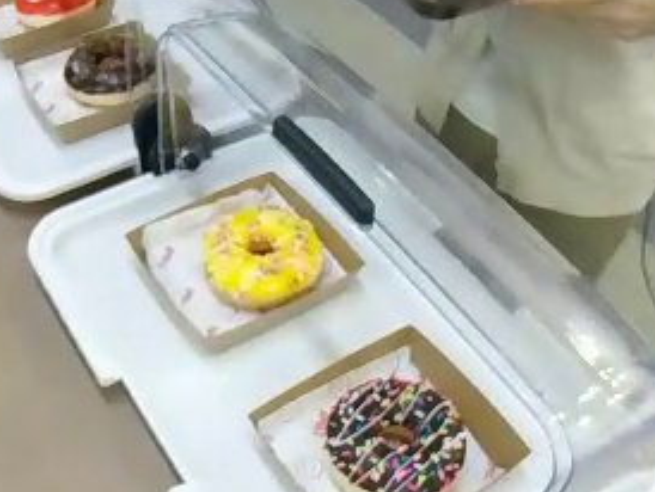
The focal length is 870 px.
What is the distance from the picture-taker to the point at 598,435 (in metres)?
0.406

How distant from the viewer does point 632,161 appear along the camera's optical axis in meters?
0.902

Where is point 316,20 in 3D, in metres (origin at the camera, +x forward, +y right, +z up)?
(2.582, -0.024, 0.688)

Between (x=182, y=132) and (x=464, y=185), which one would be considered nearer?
(x=464, y=185)

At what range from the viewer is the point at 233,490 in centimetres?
55.0

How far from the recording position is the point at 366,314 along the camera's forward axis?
2.179ft

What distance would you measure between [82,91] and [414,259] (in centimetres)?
49.0

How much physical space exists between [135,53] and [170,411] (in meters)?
0.415

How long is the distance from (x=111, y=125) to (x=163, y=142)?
117mm

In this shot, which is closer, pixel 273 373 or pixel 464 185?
pixel 464 185

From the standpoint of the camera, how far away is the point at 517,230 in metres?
0.482

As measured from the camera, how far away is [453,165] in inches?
20.51

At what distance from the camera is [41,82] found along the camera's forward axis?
2.784 feet

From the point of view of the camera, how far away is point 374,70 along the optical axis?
2.399 m

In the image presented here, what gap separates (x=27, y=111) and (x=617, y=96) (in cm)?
58.7

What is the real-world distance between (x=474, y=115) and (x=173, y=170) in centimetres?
41.1

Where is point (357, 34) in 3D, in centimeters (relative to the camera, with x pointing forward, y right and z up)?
(254.3, 9.6, 63.3)

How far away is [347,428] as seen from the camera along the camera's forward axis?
1.799 feet

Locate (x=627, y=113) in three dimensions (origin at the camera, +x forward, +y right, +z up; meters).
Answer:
(0.844, 0.306, 0.139)

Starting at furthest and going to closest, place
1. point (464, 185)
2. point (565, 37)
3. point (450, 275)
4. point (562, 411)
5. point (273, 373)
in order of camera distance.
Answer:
1. point (565, 37)
2. point (273, 373)
3. point (464, 185)
4. point (450, 275)
5. point (562, 411)

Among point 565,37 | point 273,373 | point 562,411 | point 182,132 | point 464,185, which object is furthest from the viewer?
point 565,37

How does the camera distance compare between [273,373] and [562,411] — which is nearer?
[562,411]

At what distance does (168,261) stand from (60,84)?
0.284m
